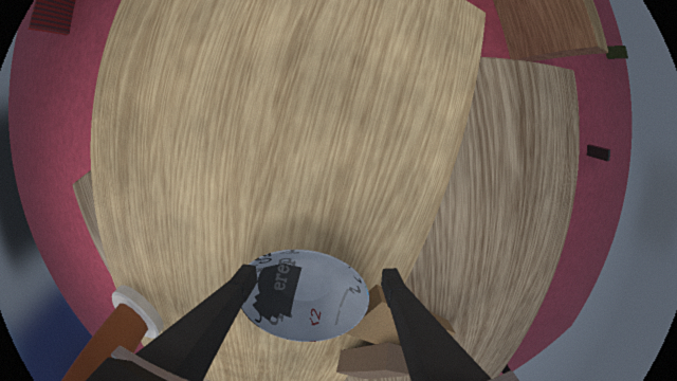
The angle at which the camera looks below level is 72 deg.
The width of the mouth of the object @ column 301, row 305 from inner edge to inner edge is 0.105m.
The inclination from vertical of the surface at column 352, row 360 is 0 deg.
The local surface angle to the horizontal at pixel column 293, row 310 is 43 deg.
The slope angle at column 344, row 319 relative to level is 51 deg.
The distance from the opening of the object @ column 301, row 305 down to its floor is 0.030m.
